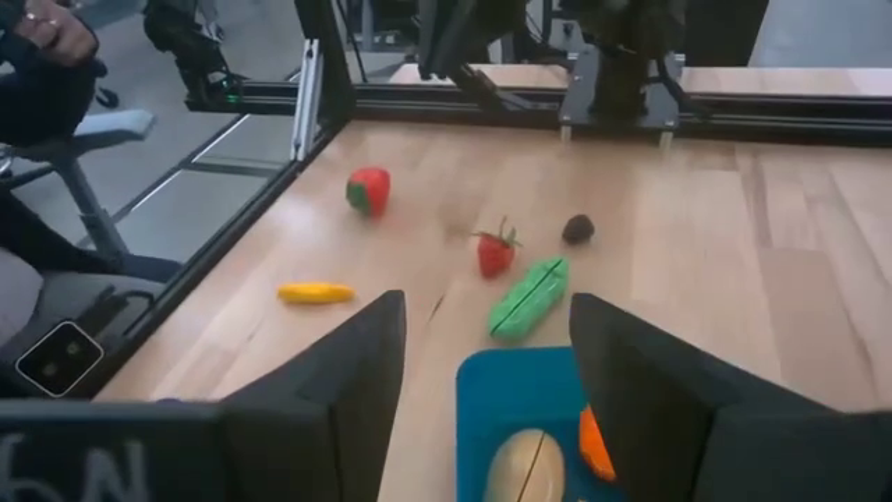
Which half of the photo could you skip when looking for the yellow banana, left or right?
a: left
b: right
b
From the point of view of a person staring straight into this camera, is the yellow banana toward their right or left?
a: left
b: right
b
